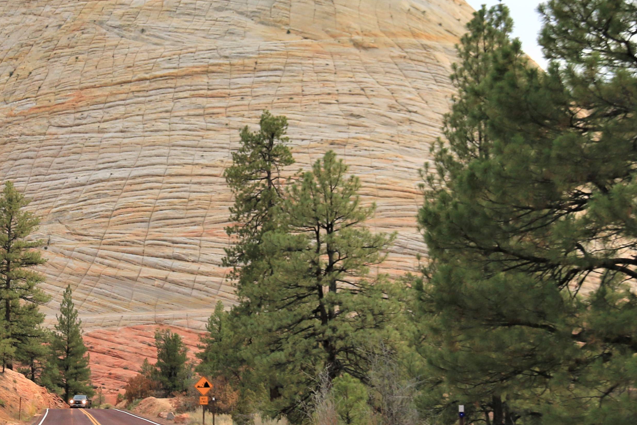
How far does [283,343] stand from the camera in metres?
29.1

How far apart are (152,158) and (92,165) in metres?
4.43

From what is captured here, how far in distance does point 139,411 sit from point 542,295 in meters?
37.5

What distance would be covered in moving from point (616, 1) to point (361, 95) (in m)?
54.2

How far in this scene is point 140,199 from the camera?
198 ft

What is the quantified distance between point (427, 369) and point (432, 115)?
51.3 meters

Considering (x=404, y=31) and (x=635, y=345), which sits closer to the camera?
(x=635, y=345)

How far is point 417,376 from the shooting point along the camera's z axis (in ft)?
73.4

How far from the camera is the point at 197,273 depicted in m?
57.0

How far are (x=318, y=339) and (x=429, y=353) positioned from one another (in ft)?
43.6

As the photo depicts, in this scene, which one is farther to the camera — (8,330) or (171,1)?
(171,1)

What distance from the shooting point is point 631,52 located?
15007 mm

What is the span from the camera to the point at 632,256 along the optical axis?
1725 cm

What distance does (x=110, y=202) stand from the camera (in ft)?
199

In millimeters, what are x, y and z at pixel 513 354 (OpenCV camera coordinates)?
(2930, 2166, 14616)

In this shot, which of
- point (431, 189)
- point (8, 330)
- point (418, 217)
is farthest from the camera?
point (8, 330)

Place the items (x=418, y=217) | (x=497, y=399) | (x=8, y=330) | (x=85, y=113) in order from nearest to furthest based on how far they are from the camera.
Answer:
1. (x=418, y=217)
2. (x=497, y=399)
3. (x=8, y=330)
4. (x=85, y=113)

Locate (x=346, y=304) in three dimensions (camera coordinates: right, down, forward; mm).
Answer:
(797, 2825, 28504)

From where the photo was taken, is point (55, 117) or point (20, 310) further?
point (55, 117)

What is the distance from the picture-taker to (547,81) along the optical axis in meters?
15.1

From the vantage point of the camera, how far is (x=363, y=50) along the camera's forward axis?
7335 cm

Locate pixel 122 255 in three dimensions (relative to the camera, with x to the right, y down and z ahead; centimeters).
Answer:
(-1265, 276, 5809)

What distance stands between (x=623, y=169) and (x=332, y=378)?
16.3 metres
